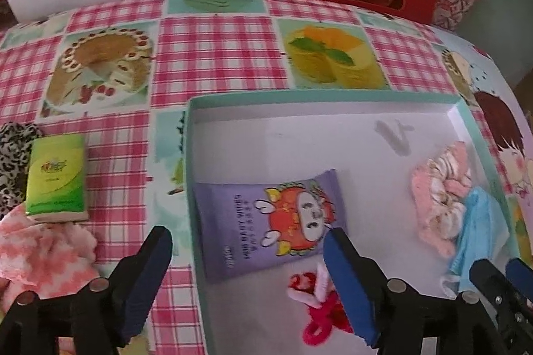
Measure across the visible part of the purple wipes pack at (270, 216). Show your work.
Real size ≈ 5.3 cm
Endpoints: (267, 184), (276, 265)
Size in pixels = √((276 - 267)² + (265 - 184)²) = 81 px
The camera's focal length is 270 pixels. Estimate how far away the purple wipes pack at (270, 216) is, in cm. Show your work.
Depth = focal length · real size / size in pixels = 270 · 5.3 / 81 = 17.7 cm
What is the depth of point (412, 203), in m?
0.201
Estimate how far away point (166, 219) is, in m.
0.181
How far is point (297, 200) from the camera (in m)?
0.174
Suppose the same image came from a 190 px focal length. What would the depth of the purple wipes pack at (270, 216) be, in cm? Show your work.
Depth = focal length · real size / size in pixels = 190 · 5.3 / 81 = 12.4 cm
